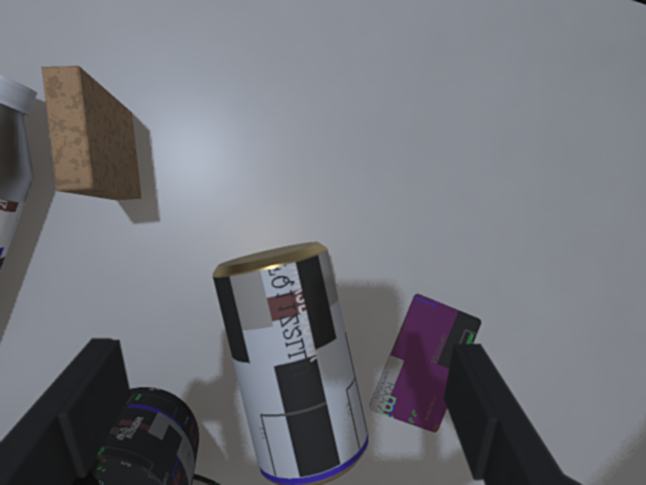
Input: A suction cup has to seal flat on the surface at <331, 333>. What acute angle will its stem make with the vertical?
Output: 43°
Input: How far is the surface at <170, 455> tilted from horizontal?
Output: 88°
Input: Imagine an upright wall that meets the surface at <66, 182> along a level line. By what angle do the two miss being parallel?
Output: 90°
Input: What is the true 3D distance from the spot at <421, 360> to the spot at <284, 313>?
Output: 12.8 centimetres
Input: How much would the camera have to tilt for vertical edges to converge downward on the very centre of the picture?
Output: 9°
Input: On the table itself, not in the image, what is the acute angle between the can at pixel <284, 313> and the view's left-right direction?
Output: 78°
